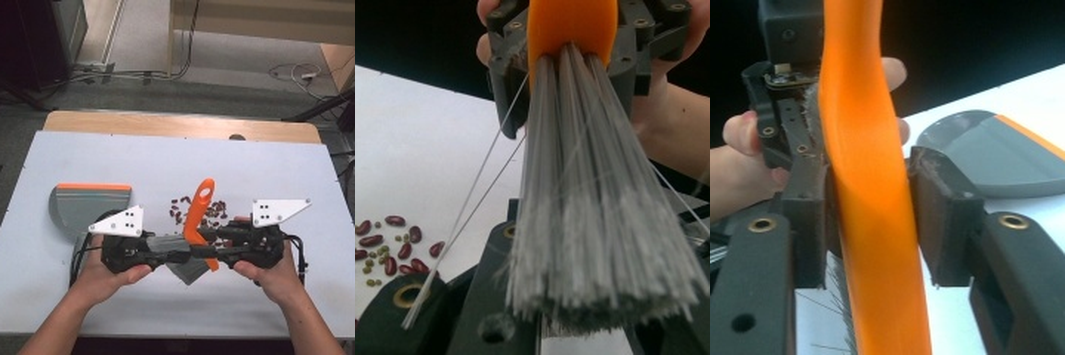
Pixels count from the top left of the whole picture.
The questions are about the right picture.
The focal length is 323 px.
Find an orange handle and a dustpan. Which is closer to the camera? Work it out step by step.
Orange handle: at (873, 184), depth: about 8.8 cm
Dustpan: at (1006, 154), depth: about 37.2 cm
Depths: 8.8 < 37.2
Answer: orange handle
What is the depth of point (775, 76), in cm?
17.8
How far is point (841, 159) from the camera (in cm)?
8.7
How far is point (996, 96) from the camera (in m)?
0.493
